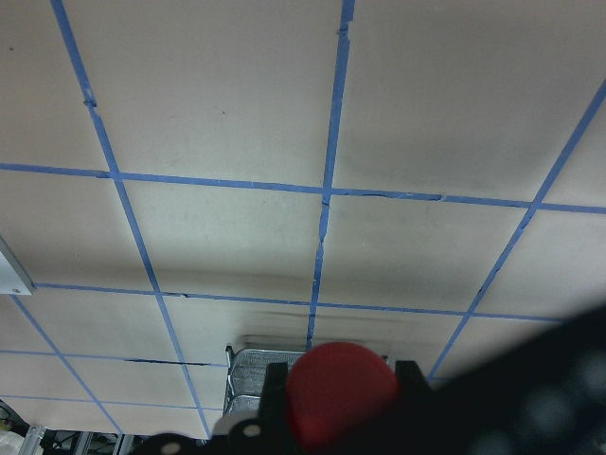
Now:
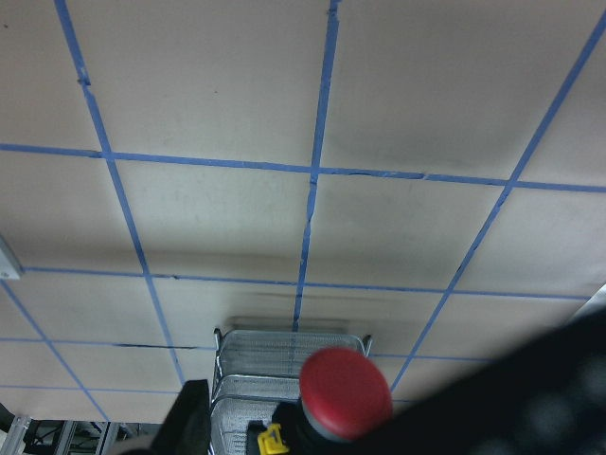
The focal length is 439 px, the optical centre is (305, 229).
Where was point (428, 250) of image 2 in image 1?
[446, 272]
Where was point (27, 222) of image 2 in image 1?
[38, 240]
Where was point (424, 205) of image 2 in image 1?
[442, 227]
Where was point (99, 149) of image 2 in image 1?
[107, 169]
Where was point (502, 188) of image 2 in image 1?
[525, 210]
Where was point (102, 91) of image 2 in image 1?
[109, 112]
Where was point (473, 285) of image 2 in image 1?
[495, 308]
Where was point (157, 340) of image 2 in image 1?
[169, 356]
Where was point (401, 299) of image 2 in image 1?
[418, 320]
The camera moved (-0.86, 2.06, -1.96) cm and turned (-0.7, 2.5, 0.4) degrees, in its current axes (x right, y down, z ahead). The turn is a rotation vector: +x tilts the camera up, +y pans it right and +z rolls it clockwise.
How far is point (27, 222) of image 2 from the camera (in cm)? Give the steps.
Same point in image 1: (38, 240)
Lens distortion: small
Corrected for the turn = (38, 240) rotated by (0.7, -2.5, -0.4) degrees = (11, 237)
Disparity in x = 11 - 27 = -16 px
Pixels from centre = 11 - 305 = -294 px
Depth = (focal length · move right - pixels from centre · move ahead) / disparity = (439 · (-0.86) - (-294) · (-1.96)) / (-16) = (-377.54 - 576.24) / (-16) = -953.78 / (-16) = 59.6 cm
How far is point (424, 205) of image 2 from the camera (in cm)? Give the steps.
Same point in image 1: (442, 227)
Lens distortion: small
Corrected for the turn = (442, 227) rotated by (0.7, -2.5, -0.4) degrees = (421, 221)
Disparity in y = 221 - 205 = 16 px
Pixels from centre = 221 - 229 = -8 px
Depth = (focal length · move down - pixels from centre · move ahead) / disparity = (439 · 2.06 - (-8) · (-1.96)) / 16 = (904.34 - 15.68) / 16 = 888.66 / 16 = 55.5 cm
